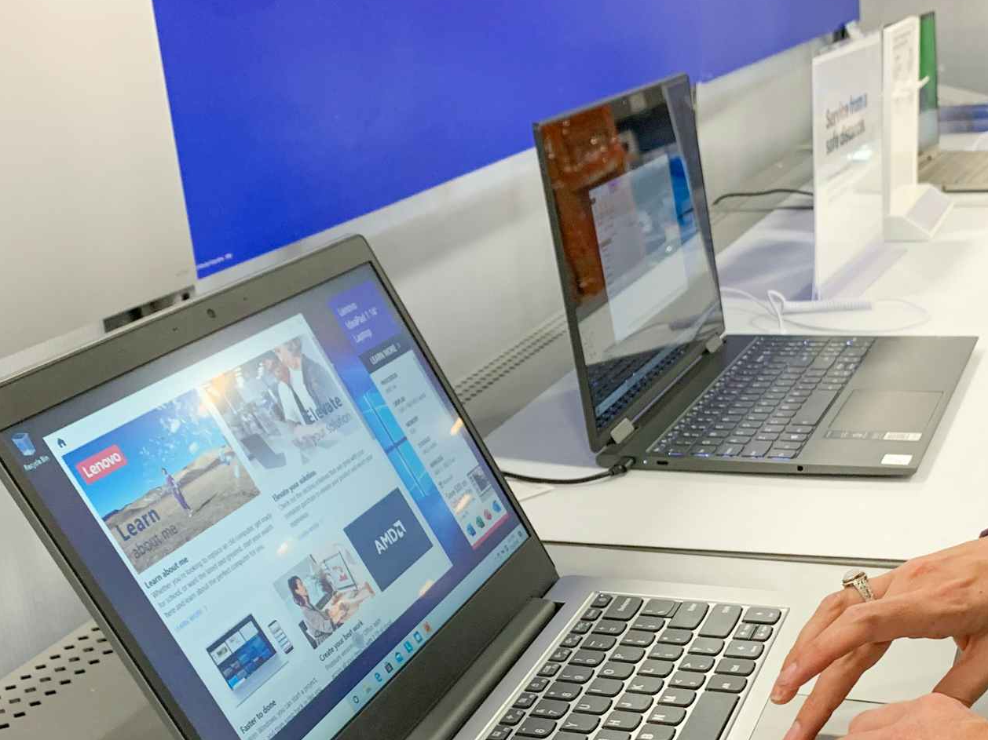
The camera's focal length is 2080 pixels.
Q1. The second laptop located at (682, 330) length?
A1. 0.31 metres

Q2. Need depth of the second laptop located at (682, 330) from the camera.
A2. 1.38 metres

